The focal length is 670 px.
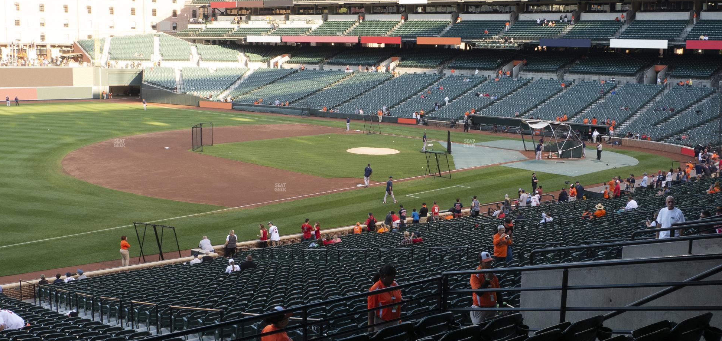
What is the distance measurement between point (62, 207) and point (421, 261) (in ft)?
64.7

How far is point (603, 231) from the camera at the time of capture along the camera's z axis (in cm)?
1683

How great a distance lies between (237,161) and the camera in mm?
41758

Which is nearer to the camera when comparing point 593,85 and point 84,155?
point 84,155

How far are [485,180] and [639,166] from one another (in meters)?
11.0

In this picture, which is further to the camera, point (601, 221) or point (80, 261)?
point (80, 261)

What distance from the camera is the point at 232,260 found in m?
19.8

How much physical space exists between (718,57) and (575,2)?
14.9 meters

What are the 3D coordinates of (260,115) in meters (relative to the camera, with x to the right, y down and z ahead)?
(-10.15, -5.55, 67.77)

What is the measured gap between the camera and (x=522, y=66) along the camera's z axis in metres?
69.8

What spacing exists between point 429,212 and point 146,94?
191 feet

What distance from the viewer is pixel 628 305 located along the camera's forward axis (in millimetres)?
6636

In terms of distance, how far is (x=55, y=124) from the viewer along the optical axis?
184 ft

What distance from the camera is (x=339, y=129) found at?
2295 inches

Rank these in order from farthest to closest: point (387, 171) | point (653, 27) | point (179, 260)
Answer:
point (653, 27) → point (387, 171) → point (179, 260)

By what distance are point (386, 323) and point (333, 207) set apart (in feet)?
76.6

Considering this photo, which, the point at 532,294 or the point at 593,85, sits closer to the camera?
the point at 532,294

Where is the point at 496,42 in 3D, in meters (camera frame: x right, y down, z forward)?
(13.98, -13.19, 68.26)

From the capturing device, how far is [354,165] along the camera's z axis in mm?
40827

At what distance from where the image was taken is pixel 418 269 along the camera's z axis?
578 inches

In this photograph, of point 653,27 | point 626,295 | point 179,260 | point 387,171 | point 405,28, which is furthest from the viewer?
point 405,28

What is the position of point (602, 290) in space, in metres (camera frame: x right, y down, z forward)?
(2.96, 1.47, 8.19)

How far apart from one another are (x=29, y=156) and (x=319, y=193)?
19.4 m
